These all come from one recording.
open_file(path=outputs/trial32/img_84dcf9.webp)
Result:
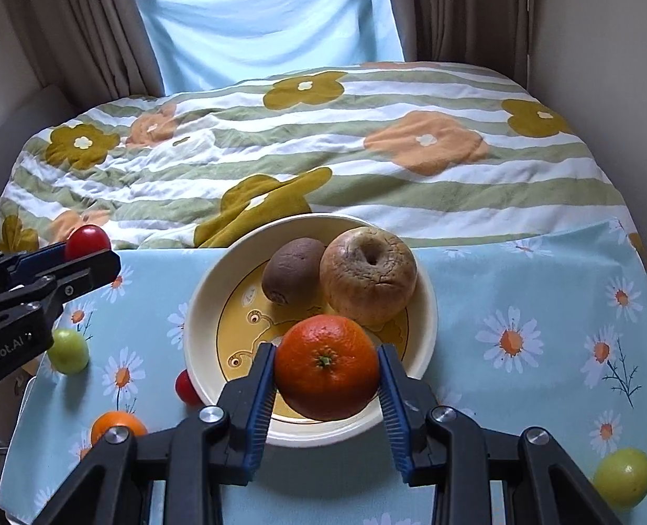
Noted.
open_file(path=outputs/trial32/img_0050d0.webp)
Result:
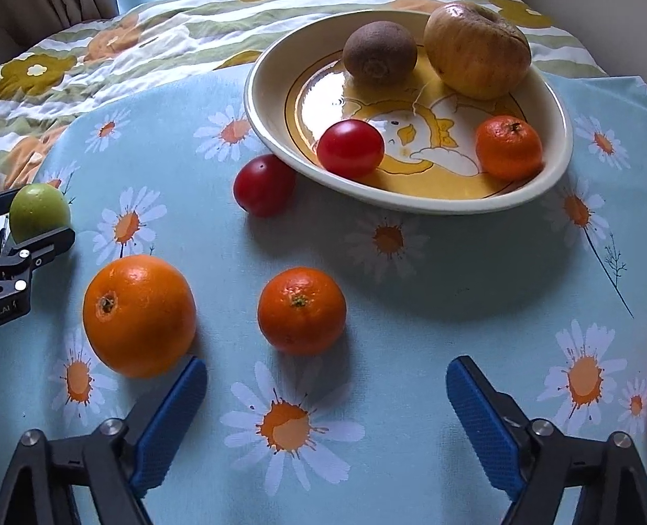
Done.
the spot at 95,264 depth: 6.8 in.
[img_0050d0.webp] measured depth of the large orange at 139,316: 4.4 in.
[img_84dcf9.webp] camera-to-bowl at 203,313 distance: 10.4 in.
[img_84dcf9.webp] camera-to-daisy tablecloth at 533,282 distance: 10.1 in.
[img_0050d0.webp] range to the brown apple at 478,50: 5.4 in.
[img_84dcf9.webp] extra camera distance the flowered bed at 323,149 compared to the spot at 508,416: 21.1 in.
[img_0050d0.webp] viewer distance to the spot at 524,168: 5.4 in.
